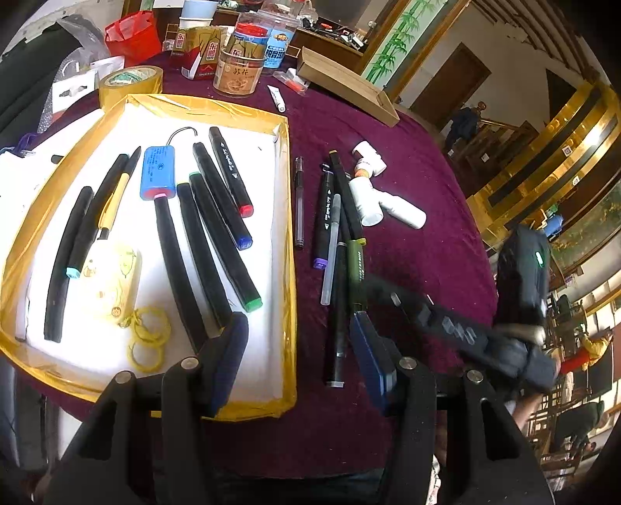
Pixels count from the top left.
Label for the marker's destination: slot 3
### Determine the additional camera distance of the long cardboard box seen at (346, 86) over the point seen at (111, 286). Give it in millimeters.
Seen from the camera, the long cardboard box seen at (346, 86) lies further off than the point seen at (111, 286) by about 330 mm.

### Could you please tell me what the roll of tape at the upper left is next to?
The roll of tape is next to the top edge of the gold-rimmed white tray.

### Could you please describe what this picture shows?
A robot or hand-held gripper with black jaws is over a table with a dark purple cloth, which holds dark markers, white bottles, containers and a shallow white container with a yellow edge.

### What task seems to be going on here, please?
It looks like markers and other small items are being sorted or picked up with a gripper.

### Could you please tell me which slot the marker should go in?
The marker should go in slot 3.

